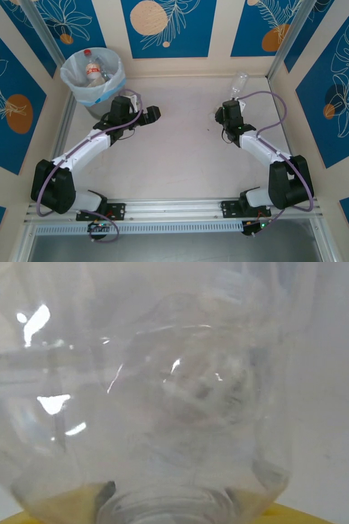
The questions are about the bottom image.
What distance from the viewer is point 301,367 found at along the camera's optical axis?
23.8 cm

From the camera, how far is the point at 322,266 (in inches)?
10.21

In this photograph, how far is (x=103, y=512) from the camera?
0.256 ft

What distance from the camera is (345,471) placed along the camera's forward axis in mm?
206

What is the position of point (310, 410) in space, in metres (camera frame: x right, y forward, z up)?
(0.085, 0.225, -0.011)

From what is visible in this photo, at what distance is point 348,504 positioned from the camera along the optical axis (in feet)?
0.65

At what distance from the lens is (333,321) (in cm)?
24.1

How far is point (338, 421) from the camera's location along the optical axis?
21.7cm

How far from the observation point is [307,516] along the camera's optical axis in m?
0.08

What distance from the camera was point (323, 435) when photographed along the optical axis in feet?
0.71

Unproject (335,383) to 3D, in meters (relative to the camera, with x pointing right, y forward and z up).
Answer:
(0.102, 0.226, 0.006)

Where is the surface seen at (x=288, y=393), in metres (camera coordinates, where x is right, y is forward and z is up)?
(0.075, 0.235, 0.000)
